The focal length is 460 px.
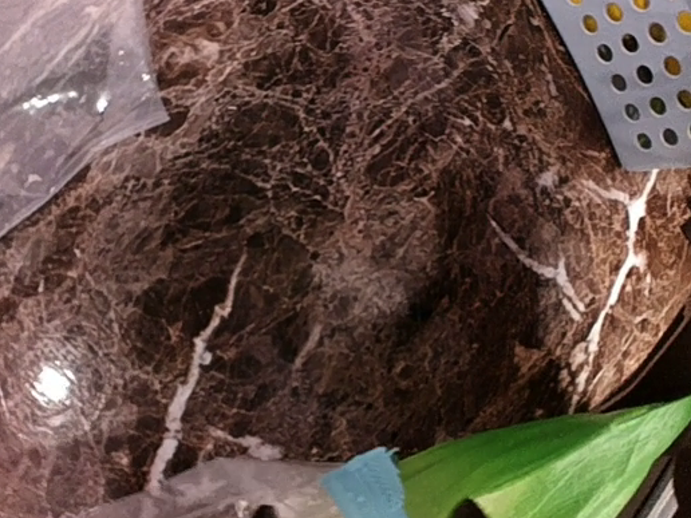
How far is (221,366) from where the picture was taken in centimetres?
14.8

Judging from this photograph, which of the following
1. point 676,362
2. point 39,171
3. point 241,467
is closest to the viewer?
point 676,362

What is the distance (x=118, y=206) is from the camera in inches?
5.37

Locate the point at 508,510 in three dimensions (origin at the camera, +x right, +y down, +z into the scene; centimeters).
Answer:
(3.7, 5.7, 8.9)

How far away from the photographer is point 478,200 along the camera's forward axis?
0.18 m

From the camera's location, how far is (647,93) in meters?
0.16

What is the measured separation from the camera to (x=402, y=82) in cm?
16.5

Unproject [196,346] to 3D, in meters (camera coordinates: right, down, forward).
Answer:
(-0.050, 0.028, 0.145)

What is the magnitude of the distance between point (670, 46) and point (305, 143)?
0.15m

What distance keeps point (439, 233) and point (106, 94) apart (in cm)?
13.0

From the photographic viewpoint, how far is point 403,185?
0.17 metres

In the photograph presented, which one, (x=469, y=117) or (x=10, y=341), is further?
(x=469, y=117)

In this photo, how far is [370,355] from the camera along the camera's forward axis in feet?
0.54

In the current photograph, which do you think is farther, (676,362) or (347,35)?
(347,35)

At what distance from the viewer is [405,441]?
16.9cm

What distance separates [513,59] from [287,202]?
120 millimetres

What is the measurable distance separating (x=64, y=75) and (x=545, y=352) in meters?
0.22

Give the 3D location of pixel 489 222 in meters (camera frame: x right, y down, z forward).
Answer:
(0.058, -0.015, 0.178)

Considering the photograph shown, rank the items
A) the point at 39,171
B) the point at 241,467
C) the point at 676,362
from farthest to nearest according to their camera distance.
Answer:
the point at 241,467, the point at 39,171, the point at 676,362

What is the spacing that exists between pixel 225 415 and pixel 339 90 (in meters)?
0.12

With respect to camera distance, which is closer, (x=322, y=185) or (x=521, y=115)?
(x=322, y=185)

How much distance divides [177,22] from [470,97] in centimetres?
11.6

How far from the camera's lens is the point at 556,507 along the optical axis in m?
0.09
